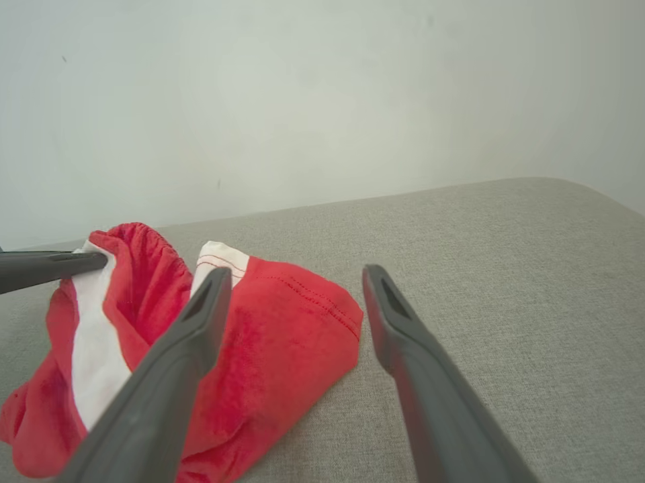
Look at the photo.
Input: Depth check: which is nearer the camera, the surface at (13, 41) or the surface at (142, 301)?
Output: the surface at (142, 301)
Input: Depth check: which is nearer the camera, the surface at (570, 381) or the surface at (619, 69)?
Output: the surface at (570, 381)
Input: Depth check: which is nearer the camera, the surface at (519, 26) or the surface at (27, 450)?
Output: the surface at (27, 450)
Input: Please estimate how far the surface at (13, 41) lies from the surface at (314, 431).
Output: 27.0 inches
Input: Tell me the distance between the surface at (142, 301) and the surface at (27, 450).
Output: 3.5 inches
